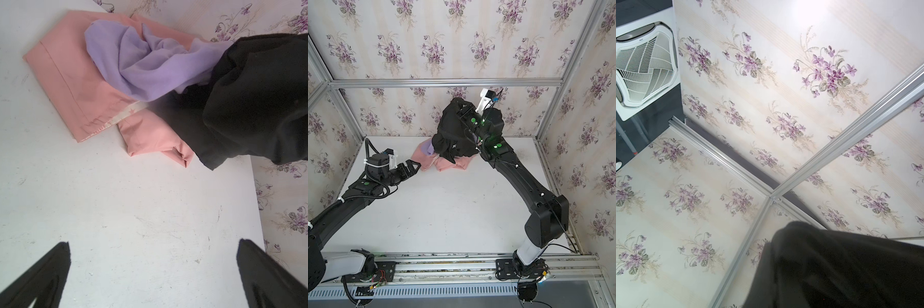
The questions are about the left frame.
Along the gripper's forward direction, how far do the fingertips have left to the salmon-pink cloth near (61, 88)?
Around 0.200 m forward.

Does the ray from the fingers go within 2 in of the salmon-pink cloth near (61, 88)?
no

